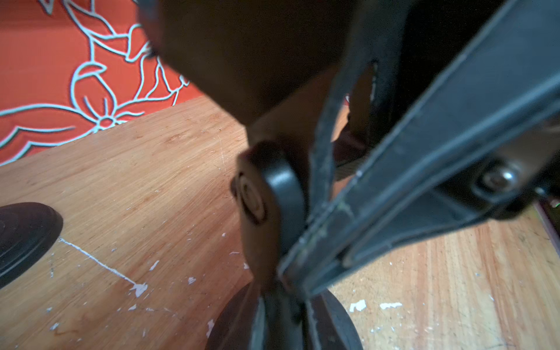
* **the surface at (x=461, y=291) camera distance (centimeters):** 18.0
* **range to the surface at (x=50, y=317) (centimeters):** 16.0
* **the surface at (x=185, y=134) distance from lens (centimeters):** 40.1
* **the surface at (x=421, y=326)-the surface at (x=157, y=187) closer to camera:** surface at (x=421, y=326)
